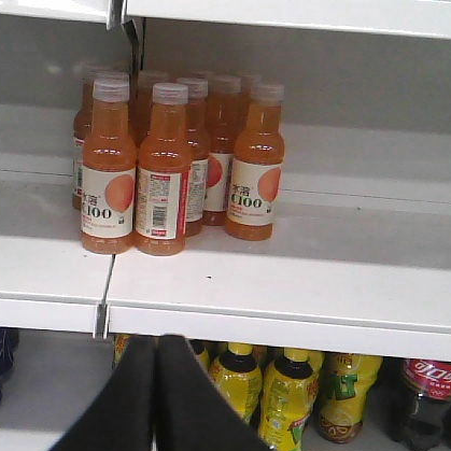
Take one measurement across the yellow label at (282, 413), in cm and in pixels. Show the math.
True size: about 5.4 cm
Endpoints: (262, 409), (306, 418)
Apparent size = sqrt((306 - 262)^2 + (418 - 409)^2) = 45 px
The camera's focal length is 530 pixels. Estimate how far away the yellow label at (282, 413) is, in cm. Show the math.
Distance from the camera = focal length * true size / apparent size = 530 * 5.4 / 45 = 63.6 cm
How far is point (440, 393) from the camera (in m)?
0.727
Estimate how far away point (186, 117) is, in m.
0.623
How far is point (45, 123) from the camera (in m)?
0.812
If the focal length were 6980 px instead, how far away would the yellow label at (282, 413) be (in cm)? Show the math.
Distance from the camera = focal length * true size / apparent size = 6980 * 5.4 / 45 = 837.6 cm
